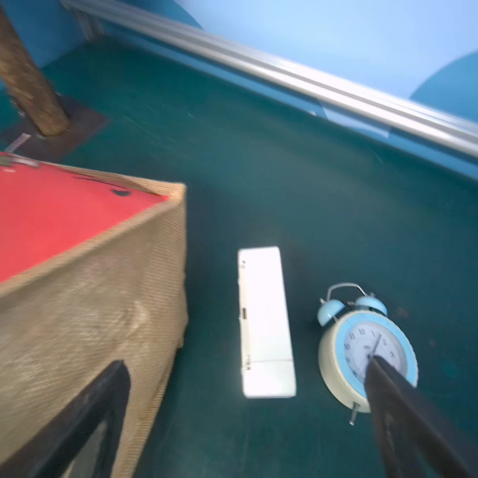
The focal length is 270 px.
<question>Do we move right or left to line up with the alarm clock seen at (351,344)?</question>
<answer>Right for the alarm clock seen at (351,344).</answer>
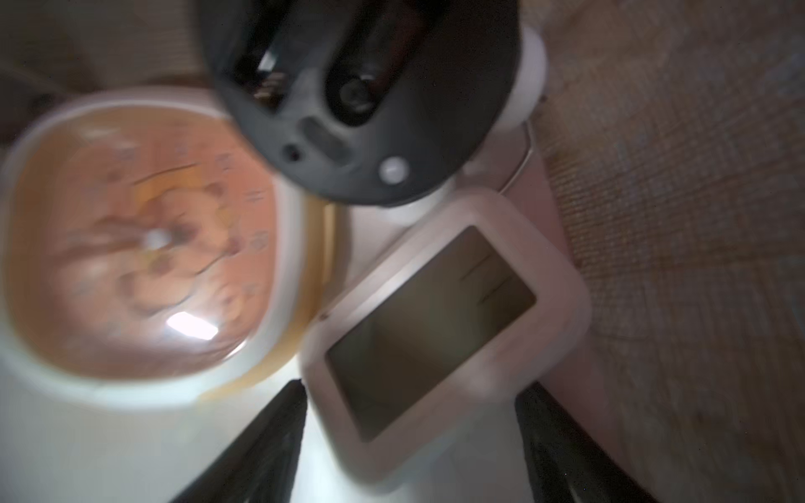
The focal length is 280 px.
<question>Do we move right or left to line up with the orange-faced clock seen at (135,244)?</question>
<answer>Left for the orange-faced clock seen at (135,244).</answer>
